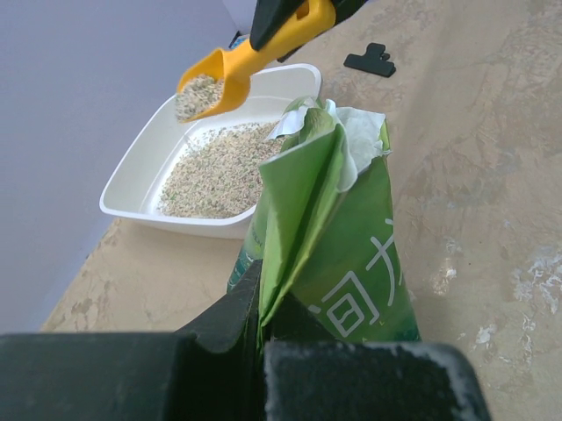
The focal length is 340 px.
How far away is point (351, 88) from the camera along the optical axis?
1.759ft

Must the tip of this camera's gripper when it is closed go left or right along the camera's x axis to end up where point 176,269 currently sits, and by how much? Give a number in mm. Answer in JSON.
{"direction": "left", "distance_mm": 150}

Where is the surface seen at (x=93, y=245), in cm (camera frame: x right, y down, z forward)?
(-37.3, 6.2, 65.6)

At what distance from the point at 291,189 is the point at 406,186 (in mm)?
320

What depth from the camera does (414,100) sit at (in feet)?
1.510

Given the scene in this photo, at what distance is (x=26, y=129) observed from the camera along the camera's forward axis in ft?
1.841

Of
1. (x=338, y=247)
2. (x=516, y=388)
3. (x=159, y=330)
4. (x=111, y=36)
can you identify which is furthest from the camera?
(x=111, y=36)

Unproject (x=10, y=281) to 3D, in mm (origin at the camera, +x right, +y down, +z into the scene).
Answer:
(-461, 113, 565)

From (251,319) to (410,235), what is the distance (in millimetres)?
305

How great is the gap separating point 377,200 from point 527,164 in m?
0.250

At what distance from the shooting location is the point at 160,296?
0.479m

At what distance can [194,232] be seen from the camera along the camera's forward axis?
0.465 meters

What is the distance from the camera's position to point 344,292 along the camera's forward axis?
0.572 feet

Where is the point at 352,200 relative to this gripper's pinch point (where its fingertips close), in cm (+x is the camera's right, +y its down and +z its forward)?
(4.3, -3.1, 3.1)

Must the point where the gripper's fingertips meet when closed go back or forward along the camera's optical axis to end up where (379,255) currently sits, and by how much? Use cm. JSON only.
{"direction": "forward", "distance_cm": 3.6}

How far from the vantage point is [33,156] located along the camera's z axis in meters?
0.573

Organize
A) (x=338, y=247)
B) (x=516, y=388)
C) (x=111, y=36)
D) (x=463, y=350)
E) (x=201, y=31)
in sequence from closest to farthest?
(x=338, y=247)
(x=516, y=388)
(x=463, y=350)
(x=111, y=36)
(x=201, y=31)

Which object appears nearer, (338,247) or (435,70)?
(338,247)

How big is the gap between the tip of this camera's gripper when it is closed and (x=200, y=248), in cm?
36.5

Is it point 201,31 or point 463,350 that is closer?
point 463,350

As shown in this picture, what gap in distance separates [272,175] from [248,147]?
0.471 metres

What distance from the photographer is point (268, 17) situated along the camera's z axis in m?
0.257

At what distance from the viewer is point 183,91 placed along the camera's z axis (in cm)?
35.9

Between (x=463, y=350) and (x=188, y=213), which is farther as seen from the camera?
(x=188, y=213)

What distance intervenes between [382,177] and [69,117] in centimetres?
62.7

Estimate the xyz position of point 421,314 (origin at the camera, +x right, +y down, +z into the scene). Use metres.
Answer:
(0.123, 0.092, 0.311)

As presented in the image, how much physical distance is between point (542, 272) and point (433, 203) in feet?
0.382
